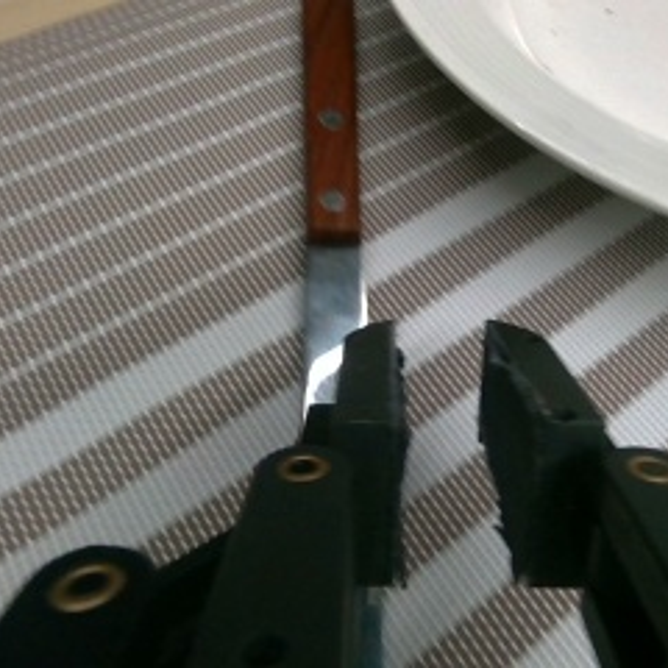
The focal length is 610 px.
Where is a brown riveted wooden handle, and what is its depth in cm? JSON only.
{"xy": [332, 104], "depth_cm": 16.2}
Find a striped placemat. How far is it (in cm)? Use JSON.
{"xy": [59, 168], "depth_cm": 15.2}
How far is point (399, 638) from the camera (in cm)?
10.9
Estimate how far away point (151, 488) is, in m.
0.117
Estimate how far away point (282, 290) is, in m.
0.141
